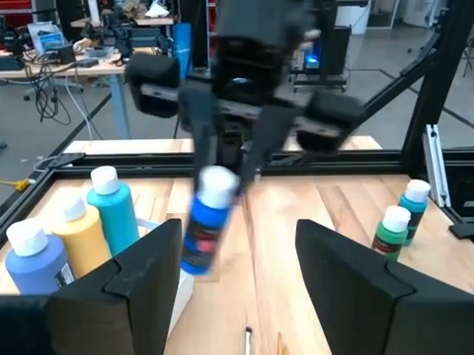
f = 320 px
<question>If the yellow bottle at <76, 226> is handed over to where the green paint bottle at <392, 232> sits, which way does it travel in the image, left or right?</question>
<answer>right</answer>
<question>If someone accidentally deleted half the image and the white cap at <26, 233> survived, which half went, right or left?</question>
<answer>right</answer>
<question>Sweeping the gripper from the image's right edge toward its left edge, which object does it meet first, the teal bottle at <109, 197> or the white cap at <26, 233>?</question>
<answer>the teal bottle</answer>
<question>Counting objects from the left edge of the photo, would the yellow bottle at <76, 226> be counted before the green paint bottle at <392, 232>?</question>
<answer>yes</answer>
